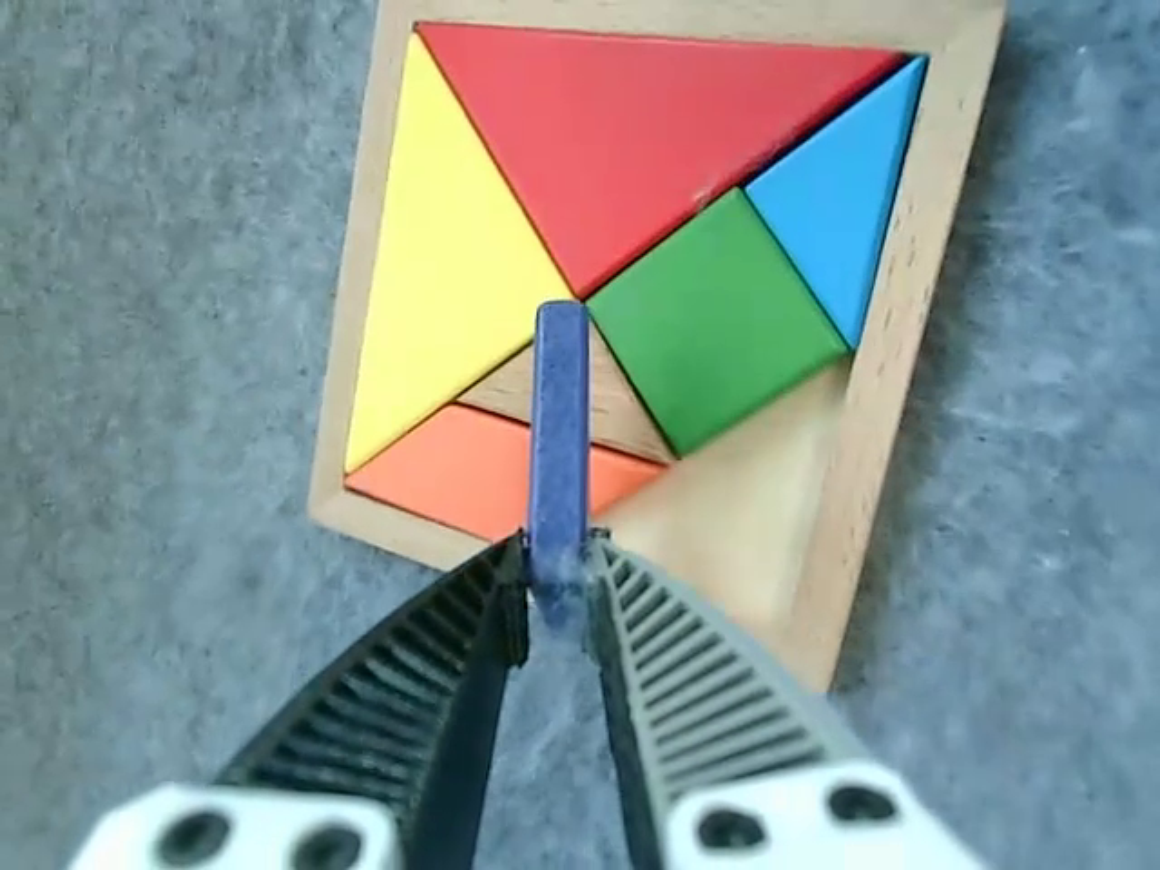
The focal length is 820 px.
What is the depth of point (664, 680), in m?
0.094
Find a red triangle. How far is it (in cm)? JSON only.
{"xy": [613, 135], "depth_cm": 15.3}
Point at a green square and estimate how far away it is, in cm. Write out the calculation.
Location: (711, 321)
Endpoints: (628, 376), (793, 268)
Size in the image = √((793 - 628)² + (376 - 268)²) = 197 px
Real size ≈ 3.5 cm
Distance from the camera = focal length × real size / size in the image = 820 × 3.5 / 197 = 14.6 cm
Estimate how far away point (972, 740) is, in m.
0.142
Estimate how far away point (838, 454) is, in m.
0.140
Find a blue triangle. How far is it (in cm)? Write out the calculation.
Location: (823, 198)
Endpoints: (764, 173), (893, 204)
Size in the image = √((893 - 764)² + (204 - 173)²) = 133 px
Real size ≈ 2.2 cm
Distance from the camera = focal length × real size / size in the image = 820 × 2.2 / 133 = 13.6 cm
